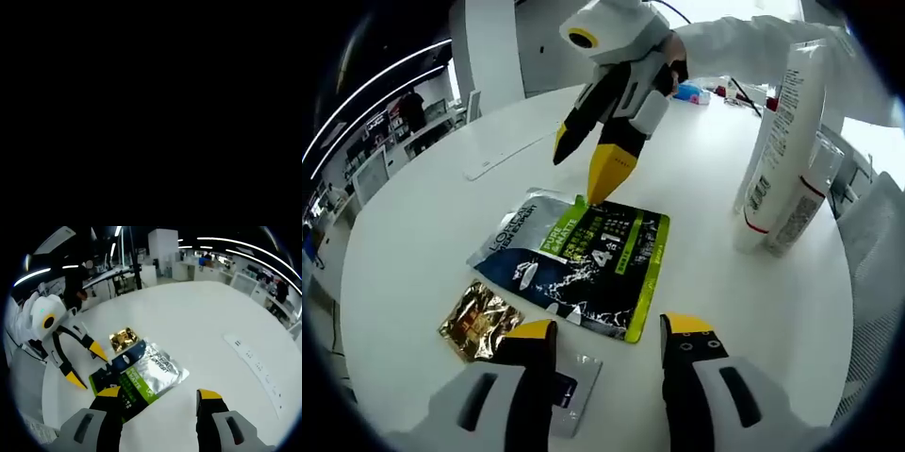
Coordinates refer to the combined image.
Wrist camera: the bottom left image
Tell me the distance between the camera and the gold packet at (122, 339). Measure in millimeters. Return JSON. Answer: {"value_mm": 224}
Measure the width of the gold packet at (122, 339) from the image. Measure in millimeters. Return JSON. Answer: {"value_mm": 62}
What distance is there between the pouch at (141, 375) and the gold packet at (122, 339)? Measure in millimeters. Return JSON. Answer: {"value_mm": 104}
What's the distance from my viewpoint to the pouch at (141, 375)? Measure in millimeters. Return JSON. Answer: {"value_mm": 162}
